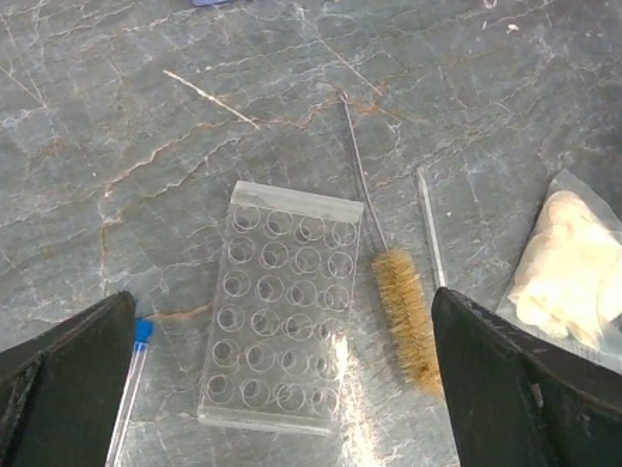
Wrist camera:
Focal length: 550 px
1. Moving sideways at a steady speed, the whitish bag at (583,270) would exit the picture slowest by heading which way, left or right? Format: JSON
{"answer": "left"}
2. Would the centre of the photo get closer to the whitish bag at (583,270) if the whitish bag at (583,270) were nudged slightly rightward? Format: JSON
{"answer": "no"}
